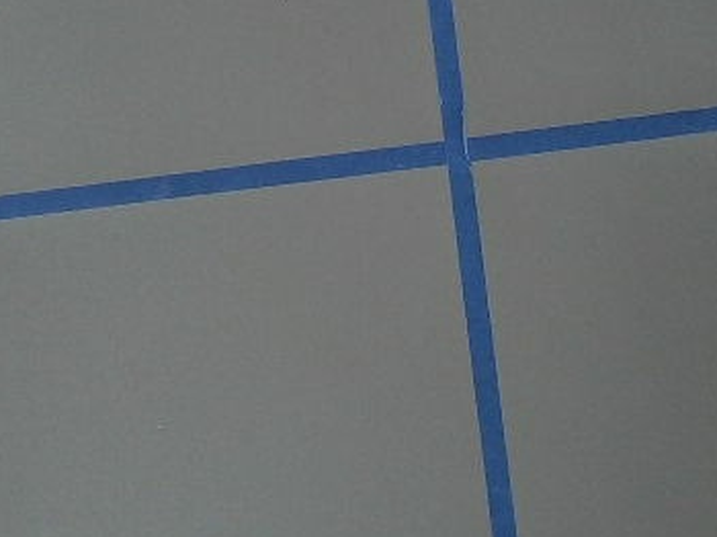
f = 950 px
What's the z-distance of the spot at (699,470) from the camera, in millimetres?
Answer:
391 mm.
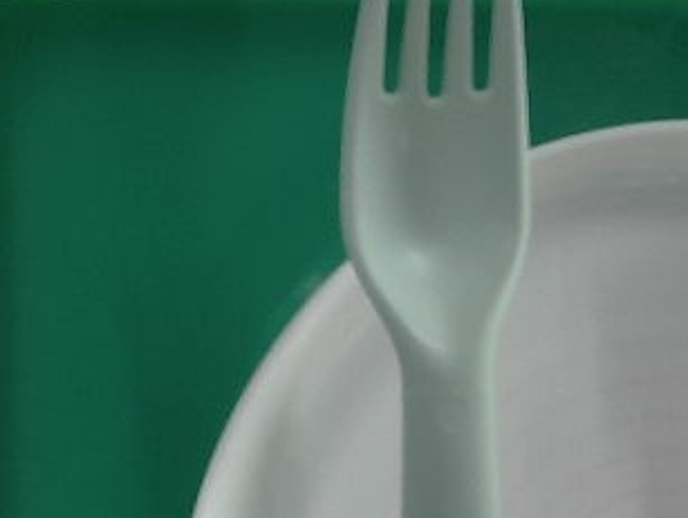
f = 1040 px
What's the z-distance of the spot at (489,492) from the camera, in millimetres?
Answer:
141 mm.
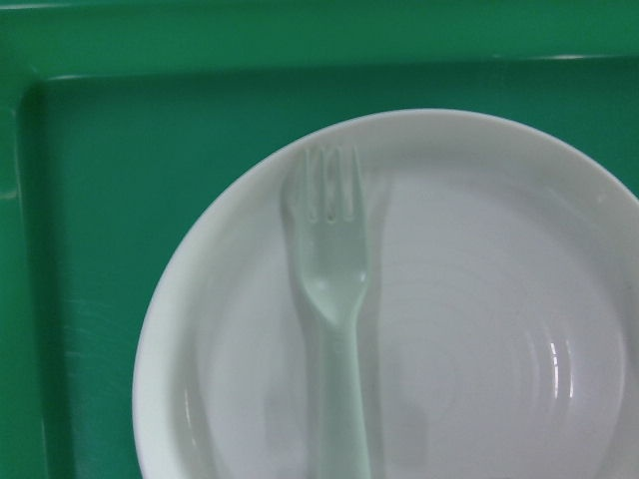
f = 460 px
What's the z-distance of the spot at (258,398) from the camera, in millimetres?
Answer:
160 mm.
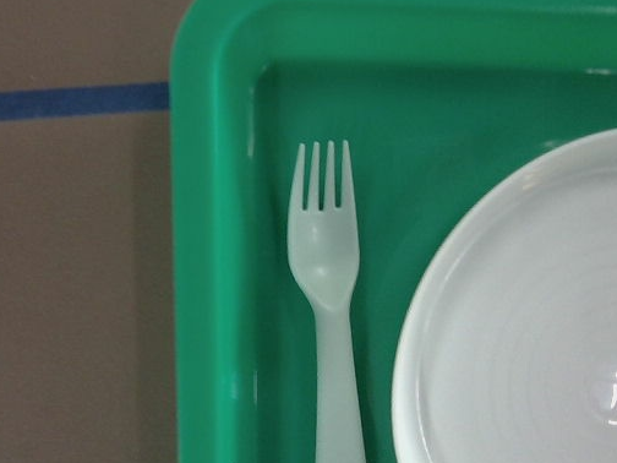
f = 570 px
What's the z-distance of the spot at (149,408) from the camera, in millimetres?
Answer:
209 mm.
